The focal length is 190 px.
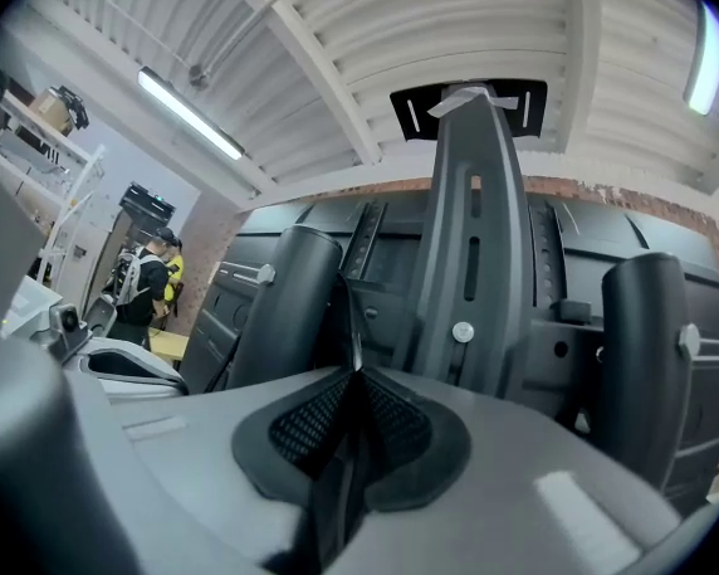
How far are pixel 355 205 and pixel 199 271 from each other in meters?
3.132

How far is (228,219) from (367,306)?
3192 mm

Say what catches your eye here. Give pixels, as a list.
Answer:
- person (150, 278)

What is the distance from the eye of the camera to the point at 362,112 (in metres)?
1.082

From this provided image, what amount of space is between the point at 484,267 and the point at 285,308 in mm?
121

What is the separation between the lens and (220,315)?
0.696ft

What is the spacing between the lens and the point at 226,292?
0.733ft

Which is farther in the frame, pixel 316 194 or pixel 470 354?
pixel 316 194

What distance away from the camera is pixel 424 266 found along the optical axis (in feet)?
0.395

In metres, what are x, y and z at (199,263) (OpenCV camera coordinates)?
(-2.500, -0.344, 2.446)

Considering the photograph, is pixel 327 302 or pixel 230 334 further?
pixel 230 334

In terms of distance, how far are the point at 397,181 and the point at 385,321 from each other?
1.310 meters

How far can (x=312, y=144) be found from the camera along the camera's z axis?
1.455 meters

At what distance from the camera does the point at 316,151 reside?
153.6cm

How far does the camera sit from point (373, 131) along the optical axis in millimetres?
1225

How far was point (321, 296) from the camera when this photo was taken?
0.431 feet

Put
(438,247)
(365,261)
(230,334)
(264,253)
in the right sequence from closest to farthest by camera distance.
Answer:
1. (438,247)
2. (230,334)
3. (365,261)
4. (264,253)

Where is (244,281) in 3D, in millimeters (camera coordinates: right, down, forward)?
(-141, -7, 214)
